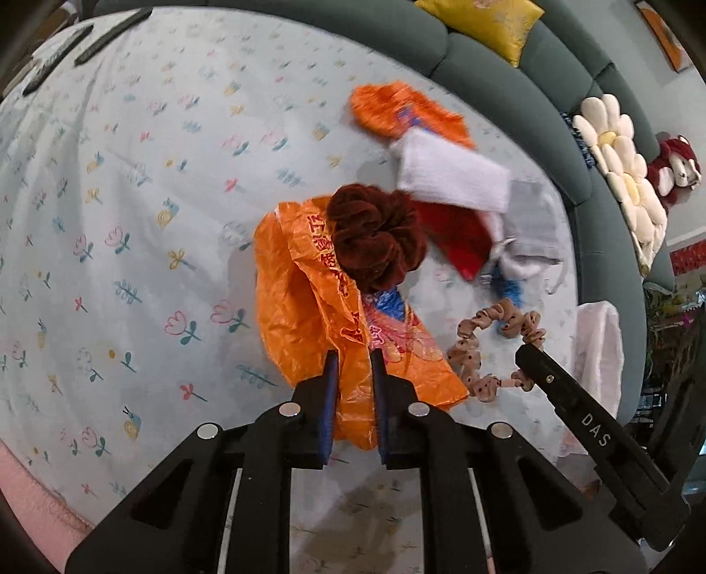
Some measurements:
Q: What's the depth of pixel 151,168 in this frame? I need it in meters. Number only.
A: 0.144
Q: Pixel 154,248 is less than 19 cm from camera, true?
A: yes
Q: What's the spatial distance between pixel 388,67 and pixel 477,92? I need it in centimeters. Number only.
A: 45.8
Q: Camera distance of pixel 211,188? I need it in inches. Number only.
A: 6.3
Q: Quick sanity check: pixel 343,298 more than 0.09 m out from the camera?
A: yes
